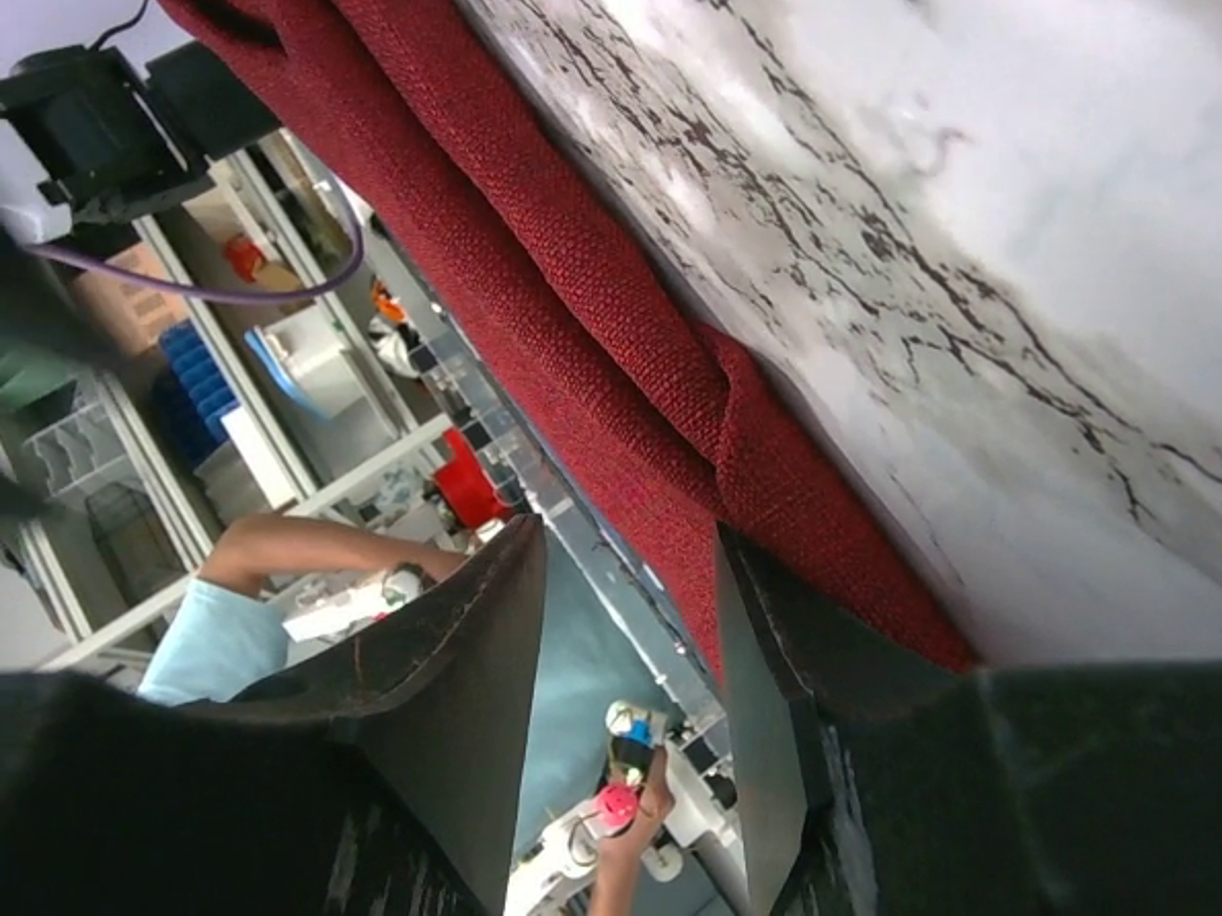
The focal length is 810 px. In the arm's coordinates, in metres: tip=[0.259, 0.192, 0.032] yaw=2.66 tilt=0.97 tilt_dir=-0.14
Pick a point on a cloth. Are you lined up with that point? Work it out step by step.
Cloth: at (331, 21)
Spot straight below the gripper: (632, 531)
Gap right in the image ≈ -0.083 m
Gap up in the image ≈ 0.054 m
Image right, in the arm's axes = (cos(yaw), sin(yaw)) = (cos(2.66), sin(2.66)) = (-0.886, 0.463)
Image up, in the arm's axes = (-sin(yaw), cos(yaw)) = (-0.463, -0.886)
Move = gap right × image right + gap up × image up = -0.083 × (-0.886, 0.463) + 0.054 × (-0.463, -0.886) = (0.049, -0.086) m
Target = tip + move = (0.259, 0.192) + (0.049, -0.086) = (0.308, 0.106) m
Distance to move = √(0.049² + (-0.086)²) = 0.099 m
Lined up (within 0.02 m)? 0.099 ≥ 0.02, so no
